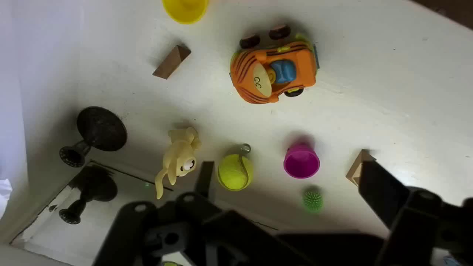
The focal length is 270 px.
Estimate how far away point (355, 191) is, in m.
0.508
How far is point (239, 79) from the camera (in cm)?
36.8
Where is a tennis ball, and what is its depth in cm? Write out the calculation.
Position in the image: (234, 171)
Opposite edges: (235, 153), (235, 191)
Size in the image = 191 - 153 = 38 px
Physical size ≈ 6.4 cm
Depth = focal length * physical size / size in the image = 270 * 6.4 / 38 = 45.5 cm
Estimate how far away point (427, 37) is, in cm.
35.5
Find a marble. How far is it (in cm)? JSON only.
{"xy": [245, 148], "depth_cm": 49.1}
